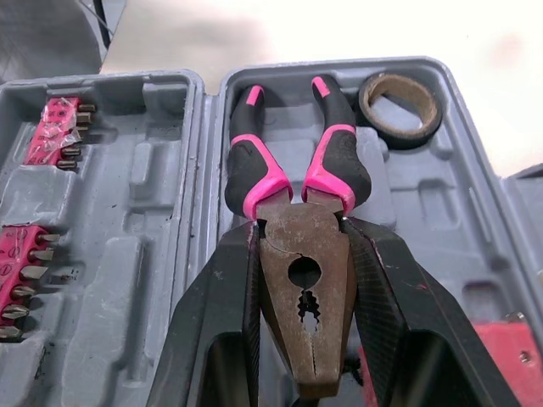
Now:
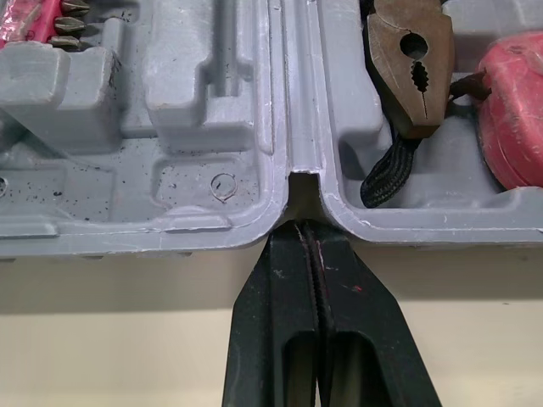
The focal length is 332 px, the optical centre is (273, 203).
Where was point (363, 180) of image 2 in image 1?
out of view
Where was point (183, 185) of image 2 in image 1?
out of view
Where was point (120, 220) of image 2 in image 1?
out of view
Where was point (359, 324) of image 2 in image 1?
on the gripper
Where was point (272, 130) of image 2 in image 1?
out of view
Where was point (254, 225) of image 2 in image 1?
out of view
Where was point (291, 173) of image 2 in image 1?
out of view
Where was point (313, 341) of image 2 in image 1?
on the gripper
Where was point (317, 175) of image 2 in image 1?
out of view
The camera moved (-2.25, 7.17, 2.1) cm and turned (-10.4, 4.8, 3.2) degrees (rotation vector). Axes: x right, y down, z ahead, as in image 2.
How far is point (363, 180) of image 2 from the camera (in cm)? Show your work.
In image 1: out of view, so can't triangulate
Depth by eye ≈ 10.1 cm
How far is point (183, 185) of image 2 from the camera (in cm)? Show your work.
In image 1: out of view, so can't triangulate
Depth by eye ≈ 10.4 cm
